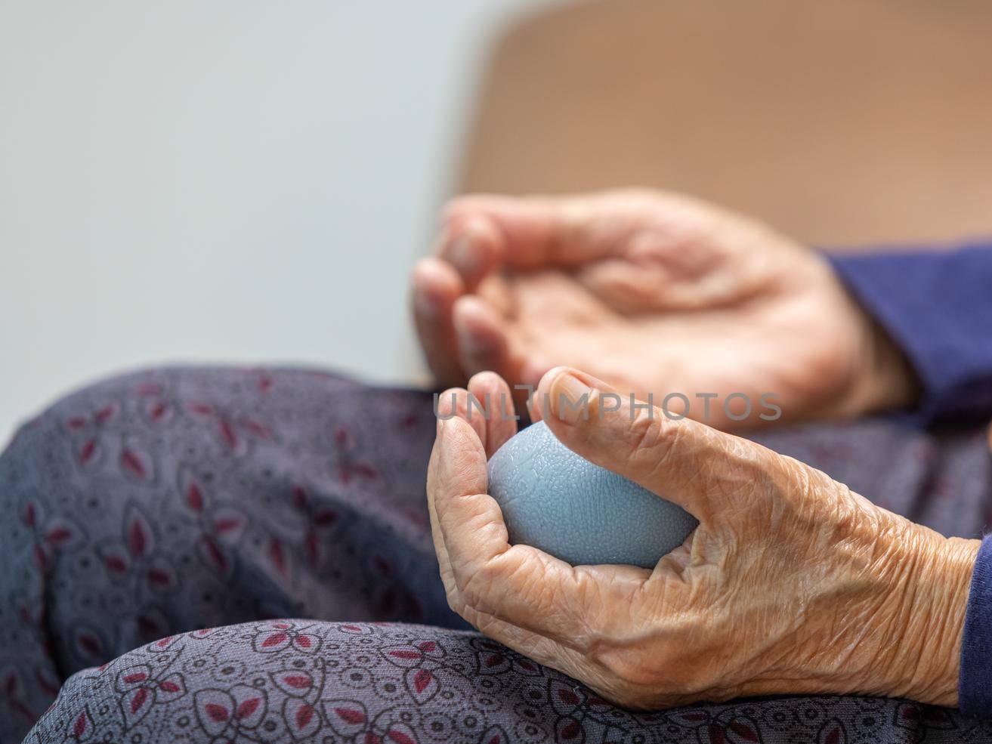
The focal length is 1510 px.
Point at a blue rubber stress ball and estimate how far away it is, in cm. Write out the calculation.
Position in the image: (579, 504)
Endpoints: (487, 465), (676, 545)
Apparent span = sqrt((676 - 487)**2 + (545 - 465)**2) = 205 px
Real span ~ 5.5 cm
Depth = focal length * real span / apparent span = 1510 * 5.5 / 205 = 40.5 cm
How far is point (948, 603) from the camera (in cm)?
40.7
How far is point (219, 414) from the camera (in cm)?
49.3
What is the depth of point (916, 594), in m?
0.41
